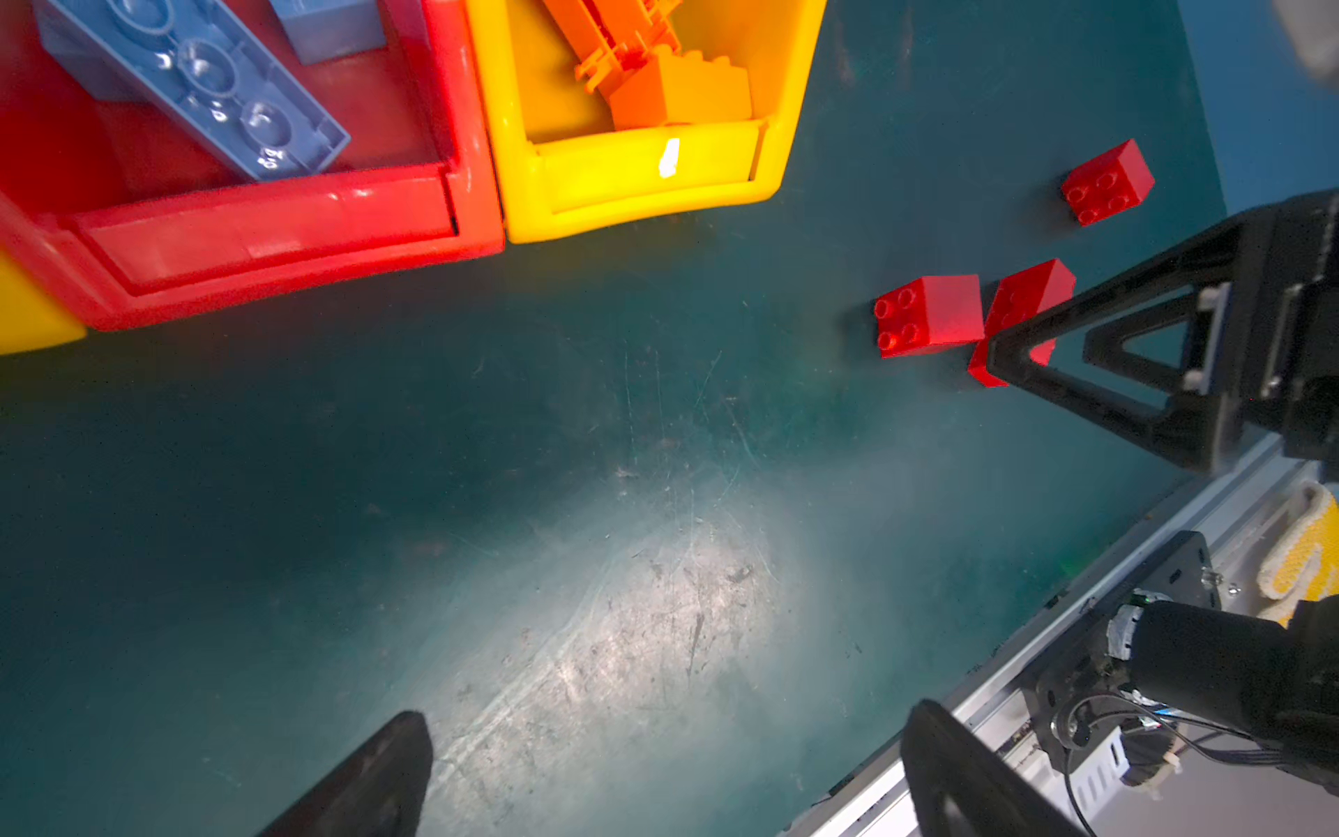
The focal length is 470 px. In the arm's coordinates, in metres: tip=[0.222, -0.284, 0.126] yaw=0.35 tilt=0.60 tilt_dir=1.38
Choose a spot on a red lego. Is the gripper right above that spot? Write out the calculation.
Red lego: at (1109, 184)
Going straight down, the gripper lands at: (568, 588)
Error right in the picture ≈ 0.326 m
Error up in the picture ≈ 0.212 m
Picture right, in the arm's axes = (cos(yaw), sin(yaw)) = (cos(0.35), sin(0.35)) = (0.939, 0.343)
Picture up, in the arm's axes = (-sin(yaw), cos(yaw)) = (-0.343, 0.939)
Move = error right · picture right + error up · picture up = 0.326 · (0.939, 0.343) + 0.212 · (-0.343, 0.939) = (0.233, 0.311) m
Target = tip + move = (0.222, -0.284) + (0.233, 0.311) = (0.455, 0.027) m
Distance to move = √(0.233² + 0.311²) = 0.389 m
Lined up (within 0.02 m)? 0.389 ≥ 0.02, so no
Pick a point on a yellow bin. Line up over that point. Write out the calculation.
Yellow bin: at (583, 176)
Going straight down, the gripper lands at: (568, 588)
Error right in the picture ≈ -0.004 m
Error up in the picture ≈ 0.142 m
Picture right, in the arm's axes = (cos(yaw), sin(yaw)) = (cos(0.35), sin(0.35)) = (0.939, 0.343)
Picture up, in the arm's axes = (-sin(yaw), cos(yaw)) = (-0.343, 0.939)
Move = error right · picture right + error up · picture up = -0.004 · (0.939, 0.343) + 0.142 · (-0.343, 0.939) = (-0.052, 0.132) m
Target = tip + move = (0.222, -0.284) + (-0.052, 0.132) = (0.170, -0.152) m
Distance to move = √((-0.052)² + 0.132²) = 0.142 m
Lined up to begin with (within 0.02 m)? 0.142 ≥ 0.02, so no
